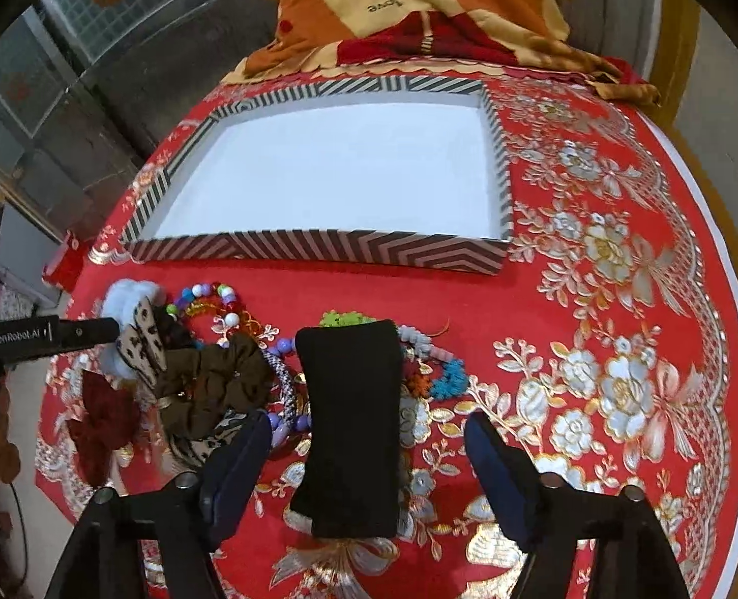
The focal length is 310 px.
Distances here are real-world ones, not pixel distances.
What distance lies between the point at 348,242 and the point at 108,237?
1.133 feet

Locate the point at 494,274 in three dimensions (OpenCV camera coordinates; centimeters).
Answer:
(7.9, -1.7, 18.7)

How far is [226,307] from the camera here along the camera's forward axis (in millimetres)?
193

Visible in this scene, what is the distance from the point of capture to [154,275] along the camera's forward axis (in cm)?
24.8

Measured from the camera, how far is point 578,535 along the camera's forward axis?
45 mm

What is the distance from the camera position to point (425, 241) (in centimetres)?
17.0

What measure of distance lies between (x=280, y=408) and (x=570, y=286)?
0.198 metres

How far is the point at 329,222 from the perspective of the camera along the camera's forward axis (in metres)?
0.230

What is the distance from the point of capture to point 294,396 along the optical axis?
0.161 m

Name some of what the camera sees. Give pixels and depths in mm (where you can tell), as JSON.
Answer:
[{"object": "brown scrunchie", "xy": [217, 375], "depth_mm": 154}, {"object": "black band", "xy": [352, 432]}, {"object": "red floral tablecloth", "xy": [614, 279], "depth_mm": 173}]

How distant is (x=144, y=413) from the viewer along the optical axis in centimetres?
18.4

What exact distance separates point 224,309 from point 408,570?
0.666ft

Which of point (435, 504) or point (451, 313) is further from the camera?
point (451, 313)

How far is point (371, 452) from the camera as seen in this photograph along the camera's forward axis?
4.99 inches

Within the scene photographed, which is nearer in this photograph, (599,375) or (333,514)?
(333,514)

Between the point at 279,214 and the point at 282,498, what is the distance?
0.684 ft

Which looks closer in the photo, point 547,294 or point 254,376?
point 254,376

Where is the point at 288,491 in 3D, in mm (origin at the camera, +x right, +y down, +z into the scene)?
(-45, 107, 148)
